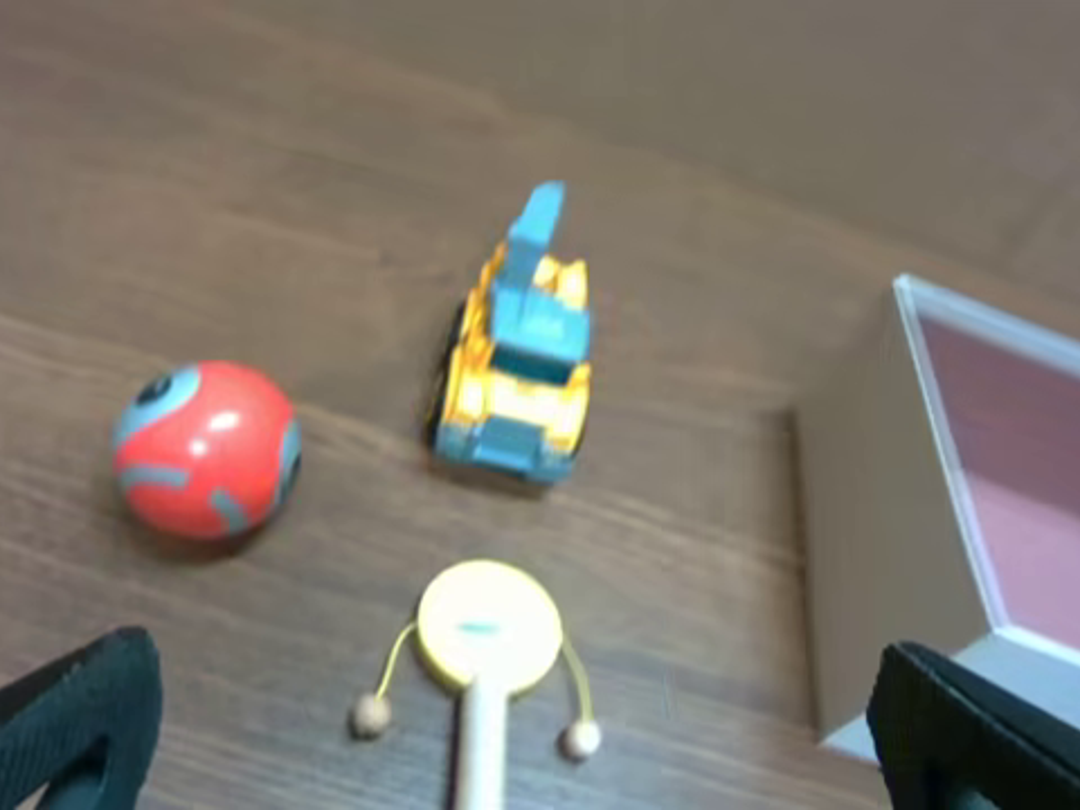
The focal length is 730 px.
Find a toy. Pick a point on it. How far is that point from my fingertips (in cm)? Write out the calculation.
Where the fingertips would meet: pixel (514, 666), depth: about 9.5 cm
Toy: pixel (205, 437), depth: about 21.9 cm
Forward = object depth - fingertip depth = 21.9 - 9.5 = 12.4 cm
Right of the fingertips: about -9.4 cm
Down from the fingertips: about -2.5 cm
Straight-line distance = sqrt(forward^2 + right^2 + down^2) = sqrt(12.4^2 + (-9.4)^2 + (-2.5)^2) = 15.8 cm
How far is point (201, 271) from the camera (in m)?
0.346
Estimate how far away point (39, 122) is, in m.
0.389
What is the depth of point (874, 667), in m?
0.254
